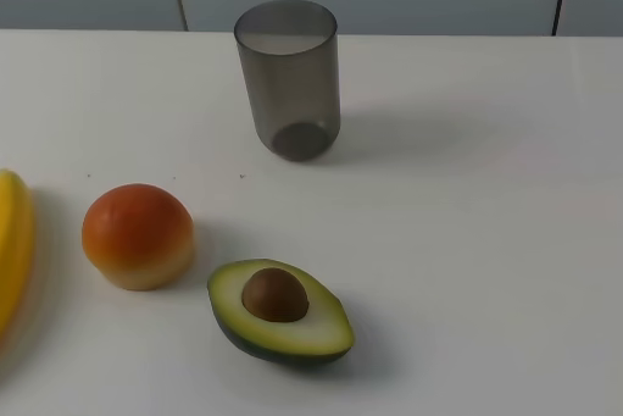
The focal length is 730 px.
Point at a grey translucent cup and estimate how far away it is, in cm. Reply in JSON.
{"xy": [290, 68], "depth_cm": 49.4}
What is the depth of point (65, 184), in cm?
55.1
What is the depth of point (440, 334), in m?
0.45
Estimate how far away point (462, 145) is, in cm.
56.5
